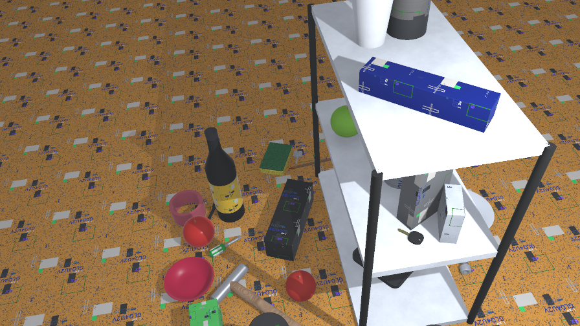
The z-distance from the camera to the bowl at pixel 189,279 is 44.5 inches.
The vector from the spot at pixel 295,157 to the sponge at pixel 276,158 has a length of 2.7 inches.
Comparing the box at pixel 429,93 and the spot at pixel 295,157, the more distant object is the spot at pixel 295,157.
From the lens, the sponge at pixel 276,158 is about 54.2 inches away.
